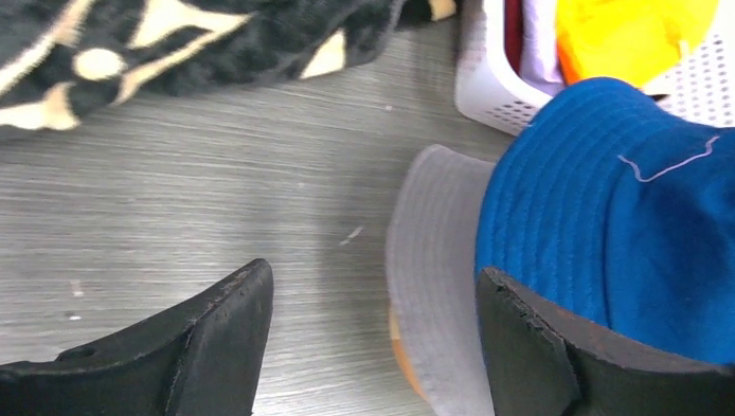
(1) Quick one: depth of point (657, 167)? (Unit: millimeters) Tell me briefly.
Solution: 183 mm.
(2) Tell me how far into the scene point (632, 126) sits, measured from the camera. (Unit: millimeters) Tell me briefly.
Solution: Somewhere near 215 mm.
(3) Camera distance of point (41, 278)? (Unit: millimeters) Tell me briefly.
Solution: Roughly 273 mm from the viewpoint.
(4) Depth to point (267, 268), please. (Unit: millimeters) Tell me briefly.
Solution: Depth: 143 mm.
(5) How much farther from the viewer is point (729, 123) than point (370, 387)? (Unit: millimeters) Tell me briefly.
Solution: By about 144 mm.
(6) Is point (127, 124) less than 200 mm from the camera? (Y/N)
Solution: N
